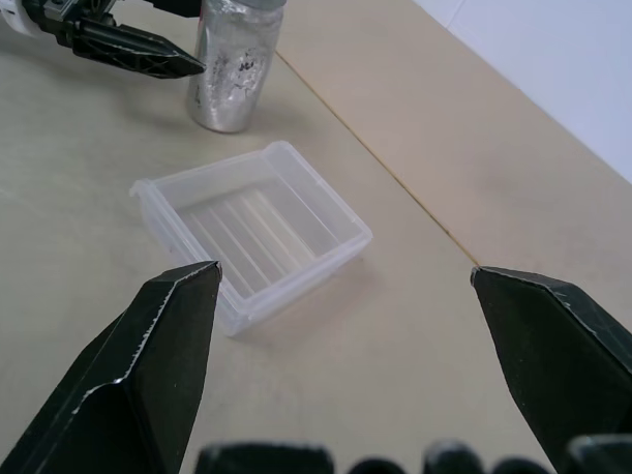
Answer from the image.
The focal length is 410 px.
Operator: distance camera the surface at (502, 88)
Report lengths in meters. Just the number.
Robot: 0.642
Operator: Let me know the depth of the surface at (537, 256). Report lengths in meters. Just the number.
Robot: 0.389
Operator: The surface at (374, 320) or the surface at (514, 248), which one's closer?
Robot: surface at (374, 320)
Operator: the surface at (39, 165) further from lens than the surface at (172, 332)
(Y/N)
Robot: Y.
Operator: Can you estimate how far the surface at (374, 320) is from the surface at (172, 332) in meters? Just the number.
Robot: 0.212
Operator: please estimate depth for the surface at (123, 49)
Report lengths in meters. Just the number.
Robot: 0.259
